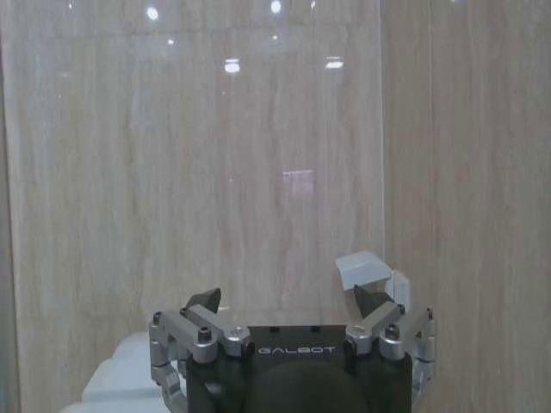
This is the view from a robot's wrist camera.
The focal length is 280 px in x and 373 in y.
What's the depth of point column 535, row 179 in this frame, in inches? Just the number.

12

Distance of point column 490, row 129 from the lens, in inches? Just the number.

14

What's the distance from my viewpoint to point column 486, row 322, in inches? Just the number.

15

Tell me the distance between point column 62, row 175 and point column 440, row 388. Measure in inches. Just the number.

39

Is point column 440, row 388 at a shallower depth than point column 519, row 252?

Nope

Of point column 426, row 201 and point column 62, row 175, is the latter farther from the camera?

Yep

